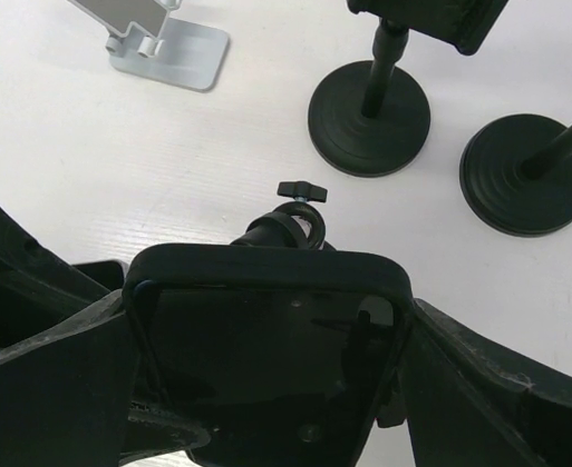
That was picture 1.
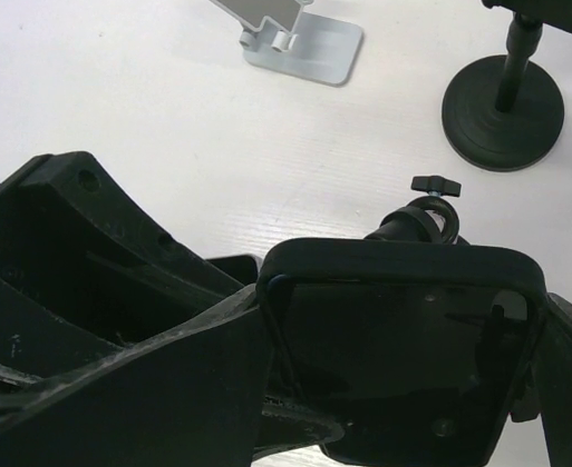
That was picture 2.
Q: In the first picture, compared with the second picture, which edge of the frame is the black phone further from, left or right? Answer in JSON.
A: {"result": "right"}
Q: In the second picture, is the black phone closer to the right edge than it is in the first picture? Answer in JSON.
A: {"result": "yes"}
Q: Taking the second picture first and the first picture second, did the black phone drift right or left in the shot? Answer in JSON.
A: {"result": "left"}
